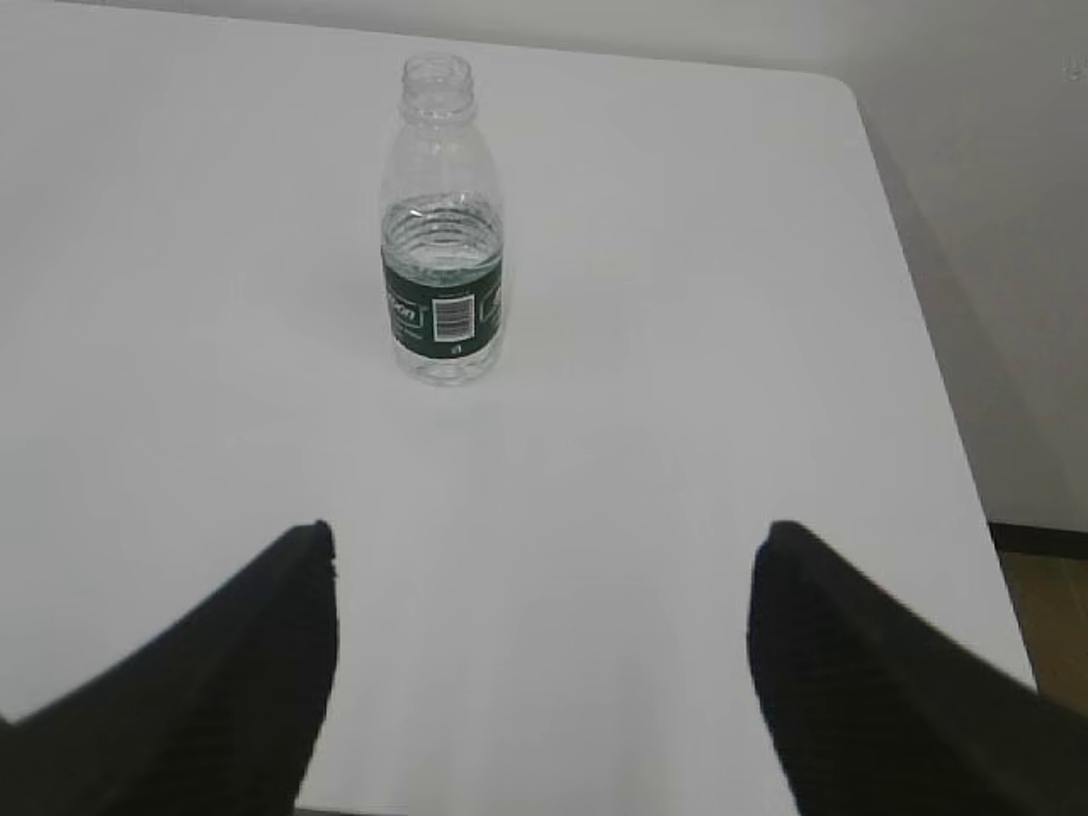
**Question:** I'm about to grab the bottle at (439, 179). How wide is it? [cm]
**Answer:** About 6cm.

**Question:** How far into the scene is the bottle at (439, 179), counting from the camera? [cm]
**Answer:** About 37cm.

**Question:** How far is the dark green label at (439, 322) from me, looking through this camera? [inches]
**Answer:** About 16in.

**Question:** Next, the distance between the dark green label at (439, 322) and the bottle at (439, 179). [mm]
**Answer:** About 74mm.

